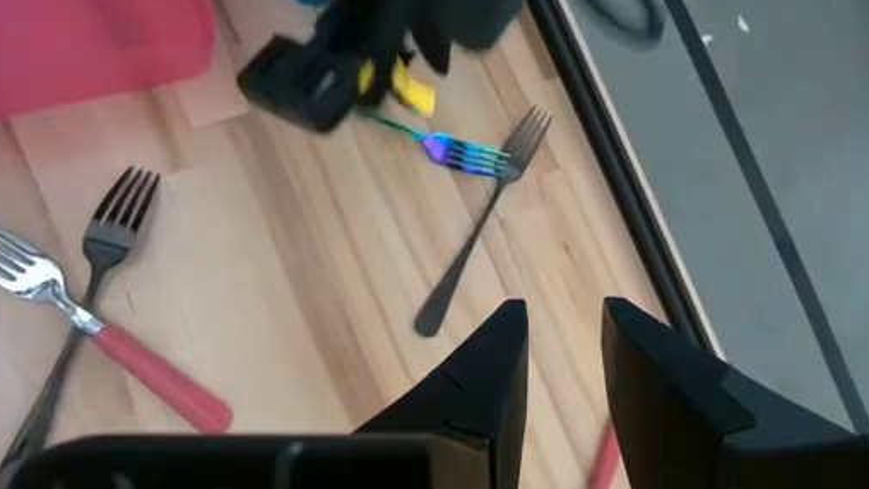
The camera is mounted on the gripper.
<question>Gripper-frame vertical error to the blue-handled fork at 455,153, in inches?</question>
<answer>Move 1.9 inches down.</answer>
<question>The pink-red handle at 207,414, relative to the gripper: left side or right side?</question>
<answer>For the pink-red handle at 207,414, it's left.</answer>
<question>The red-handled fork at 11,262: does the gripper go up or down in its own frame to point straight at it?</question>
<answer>It's down.</answer>
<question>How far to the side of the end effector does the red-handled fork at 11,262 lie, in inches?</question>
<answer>From here, 12.5 inches left.</answer>
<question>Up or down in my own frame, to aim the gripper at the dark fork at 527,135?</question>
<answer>It's down.</answer>
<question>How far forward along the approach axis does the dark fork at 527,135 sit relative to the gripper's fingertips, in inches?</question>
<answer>It's 14.7 inches.</answer>
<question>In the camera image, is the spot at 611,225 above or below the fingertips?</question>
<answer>The spot at 611,225 appears above the fingertips in the camera image.</answer>
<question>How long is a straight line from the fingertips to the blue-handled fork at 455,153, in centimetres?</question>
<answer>Around 35.3 centimetres, I'd say.</answer>
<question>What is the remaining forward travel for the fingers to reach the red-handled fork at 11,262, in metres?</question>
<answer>Roughly 0.205 metres.</answer>
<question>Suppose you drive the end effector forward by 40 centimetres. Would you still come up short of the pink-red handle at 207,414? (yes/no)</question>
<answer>no</answer>
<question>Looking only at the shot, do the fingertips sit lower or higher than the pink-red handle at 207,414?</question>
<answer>In the shot, the fingertips appear higher than the pink-red handle at 207,414.</answer>
